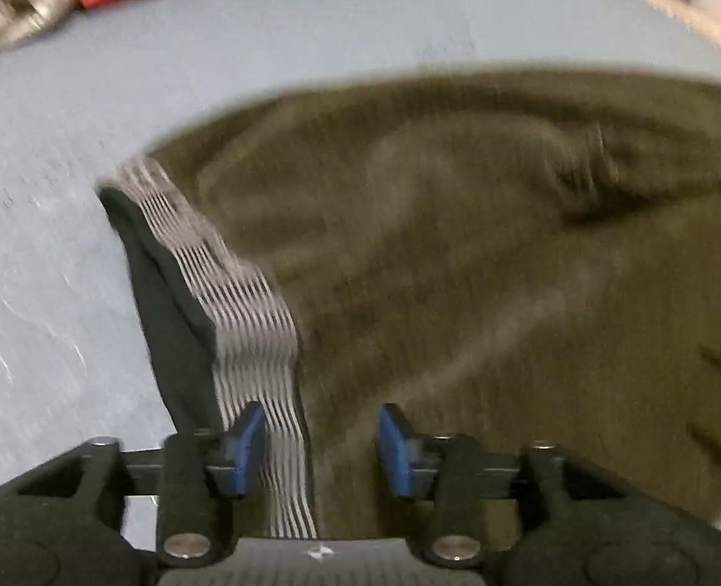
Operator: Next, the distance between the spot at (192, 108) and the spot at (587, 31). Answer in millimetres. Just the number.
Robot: 637
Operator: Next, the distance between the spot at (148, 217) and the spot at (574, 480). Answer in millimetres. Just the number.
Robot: 218
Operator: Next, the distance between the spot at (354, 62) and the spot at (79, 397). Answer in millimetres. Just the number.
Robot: 393
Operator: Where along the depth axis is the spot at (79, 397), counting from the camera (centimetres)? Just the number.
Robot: 19.6
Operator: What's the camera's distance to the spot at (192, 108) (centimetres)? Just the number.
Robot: 35.6
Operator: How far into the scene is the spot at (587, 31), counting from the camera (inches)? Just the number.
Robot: 23.6
